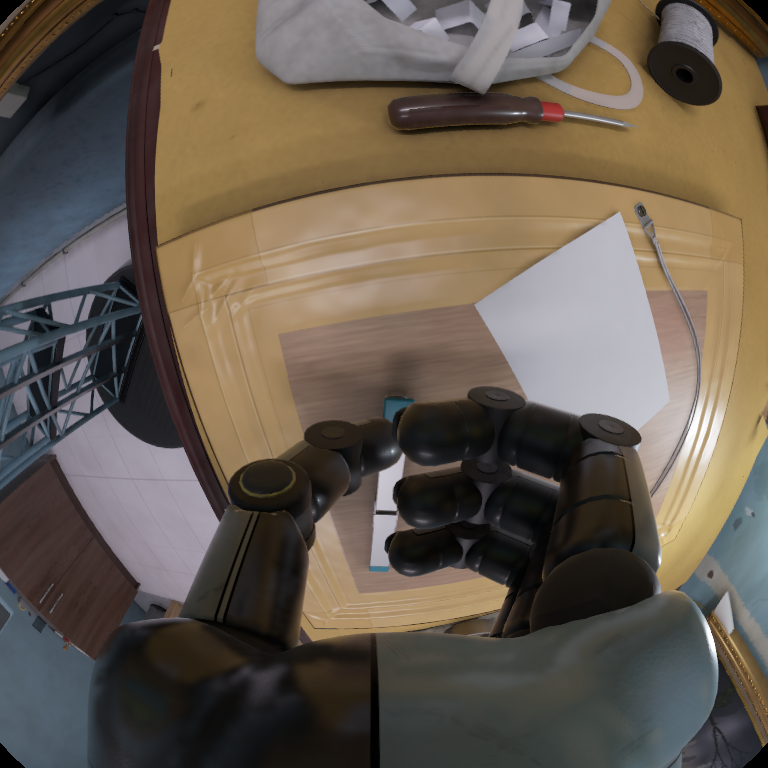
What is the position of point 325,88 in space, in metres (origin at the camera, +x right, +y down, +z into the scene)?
(-0.040, -0.203, 0.148)

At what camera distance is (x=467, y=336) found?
0.626 ft

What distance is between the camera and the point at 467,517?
110mm

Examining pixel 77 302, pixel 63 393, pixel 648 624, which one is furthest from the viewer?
pixel 77 302

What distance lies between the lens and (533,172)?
0.170m

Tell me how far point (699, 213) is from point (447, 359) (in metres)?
0.269

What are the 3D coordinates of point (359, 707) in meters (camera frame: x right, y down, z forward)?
(-0.002, 0.027, 0.016)

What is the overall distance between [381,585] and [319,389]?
0.716 feet

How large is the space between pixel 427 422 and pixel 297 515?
0.166 feet

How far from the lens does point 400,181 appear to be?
15.2cm

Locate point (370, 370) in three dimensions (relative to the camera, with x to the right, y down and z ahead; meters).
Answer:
(-0.008, -0.008, 0.198)

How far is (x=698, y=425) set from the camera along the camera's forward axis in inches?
8.74

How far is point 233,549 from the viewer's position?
6.7 centimetres

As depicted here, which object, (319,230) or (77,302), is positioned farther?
(77,302)

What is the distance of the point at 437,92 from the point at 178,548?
2.058 metres

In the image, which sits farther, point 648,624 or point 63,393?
point 63,393

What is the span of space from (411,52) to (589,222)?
156 millimetres

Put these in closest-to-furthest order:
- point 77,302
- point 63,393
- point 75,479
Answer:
point 63,393 < point 77,302 < point 75,479

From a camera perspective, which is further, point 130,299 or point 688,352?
point 130,299

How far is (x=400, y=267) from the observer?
0.174m

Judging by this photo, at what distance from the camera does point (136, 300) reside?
60.3 centimetres

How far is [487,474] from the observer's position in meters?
0.113

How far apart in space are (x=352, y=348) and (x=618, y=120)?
27.9 cm
